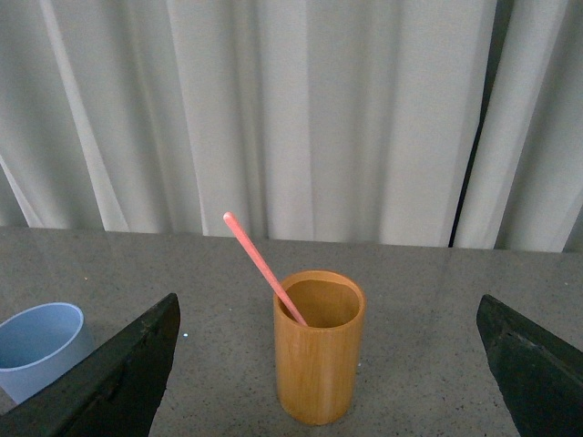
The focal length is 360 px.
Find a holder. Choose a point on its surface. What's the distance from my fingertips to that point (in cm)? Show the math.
Where the fingertips would meet: pixel (320, 304), depth ~ 10.0 cm
Holder: pixel (319, 373), depth ~ 31.5 cm
Forward = object depth - fingertip depth = 31.5 - 10.0 = 21.5 cm
Right of the fingertips ~ 1.6 cm
Down from the fingertips ~ 10.8 cm
Straight-line distance = sqrt(forward**2 + right**2 + down**2) = sqrt(21.5**2 + 1.6**2 + 10.8**2) = 24.1 cm
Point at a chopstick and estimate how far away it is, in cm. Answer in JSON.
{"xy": [265, 268], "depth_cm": 31.0}
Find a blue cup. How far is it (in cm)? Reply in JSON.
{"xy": [36, 347], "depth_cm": 36.3}
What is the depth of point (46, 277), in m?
0.58
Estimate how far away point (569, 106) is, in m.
0.50
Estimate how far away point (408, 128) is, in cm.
53.2
